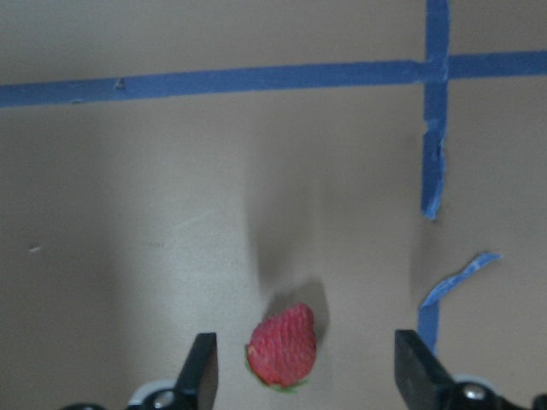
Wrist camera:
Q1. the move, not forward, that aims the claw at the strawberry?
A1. left: 0.9 cm, down: 0.0 cm

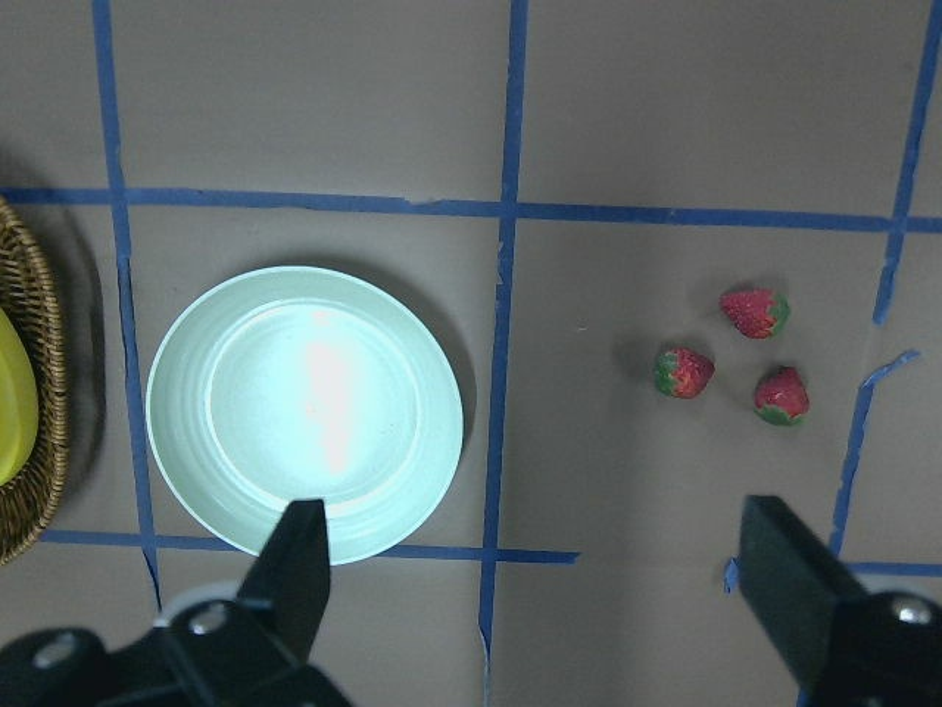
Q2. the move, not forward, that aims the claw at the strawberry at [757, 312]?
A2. right: 14.5 cm, up: 0.9 cm

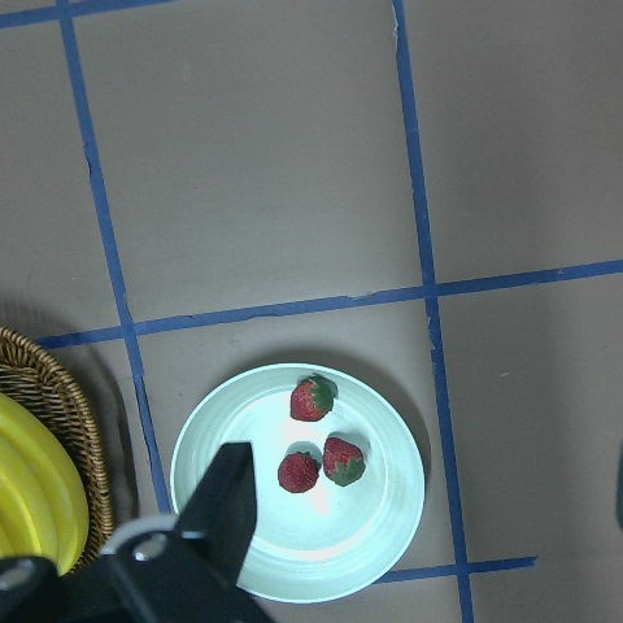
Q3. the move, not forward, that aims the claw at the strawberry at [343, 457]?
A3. left: 5.4 cm, down: 13.3 cm

